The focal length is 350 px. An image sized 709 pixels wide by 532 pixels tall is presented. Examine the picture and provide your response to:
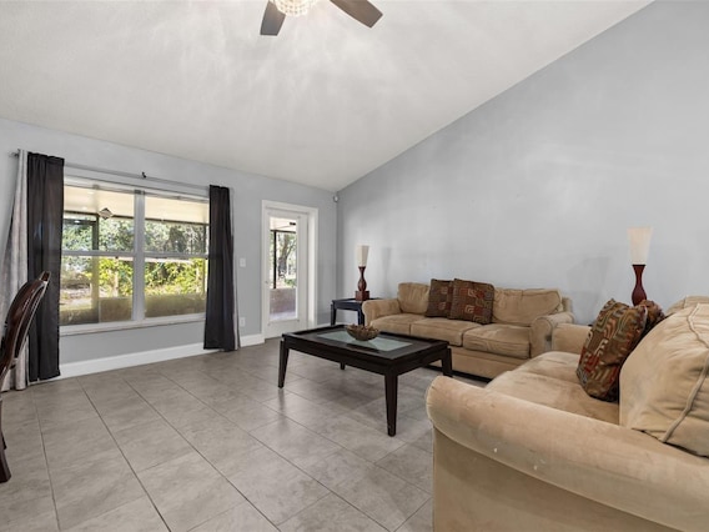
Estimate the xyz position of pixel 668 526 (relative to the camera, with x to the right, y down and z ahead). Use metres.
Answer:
(0.75, 0.62, 0.80)

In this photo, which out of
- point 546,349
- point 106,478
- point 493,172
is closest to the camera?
point 106,478

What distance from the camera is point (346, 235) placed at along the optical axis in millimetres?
5775

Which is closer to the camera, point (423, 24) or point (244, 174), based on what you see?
point (423, 24)

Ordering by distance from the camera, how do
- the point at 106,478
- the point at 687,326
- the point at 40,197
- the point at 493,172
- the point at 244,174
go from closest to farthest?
1. the point at 687,326
2. the point at 106,478
3. the point at 40,197
4. the point at 493,172
5. the point at 244,174

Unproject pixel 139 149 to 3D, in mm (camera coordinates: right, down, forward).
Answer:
(-2362, -1287, 3909)

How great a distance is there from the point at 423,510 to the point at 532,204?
10.7ft

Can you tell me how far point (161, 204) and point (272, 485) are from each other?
3585 mm

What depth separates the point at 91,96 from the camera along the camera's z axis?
3082mm

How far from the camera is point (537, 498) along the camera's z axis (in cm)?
103

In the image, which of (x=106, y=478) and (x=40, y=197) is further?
(x=40, y=197)

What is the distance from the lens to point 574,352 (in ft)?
8.17

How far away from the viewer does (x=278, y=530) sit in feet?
4.76

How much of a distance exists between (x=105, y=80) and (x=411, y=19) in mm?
2562

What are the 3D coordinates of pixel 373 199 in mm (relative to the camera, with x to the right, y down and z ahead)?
(314, -1032, 5335)

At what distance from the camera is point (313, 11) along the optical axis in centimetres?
263

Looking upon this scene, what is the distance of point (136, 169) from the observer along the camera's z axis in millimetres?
3894

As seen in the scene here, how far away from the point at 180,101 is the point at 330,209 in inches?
114

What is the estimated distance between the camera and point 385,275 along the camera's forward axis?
5.12 m

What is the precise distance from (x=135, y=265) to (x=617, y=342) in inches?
174

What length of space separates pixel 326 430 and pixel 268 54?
9.85 feet

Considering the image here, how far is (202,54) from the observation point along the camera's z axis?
286cm

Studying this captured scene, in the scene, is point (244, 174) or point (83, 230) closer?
point (83, 230)
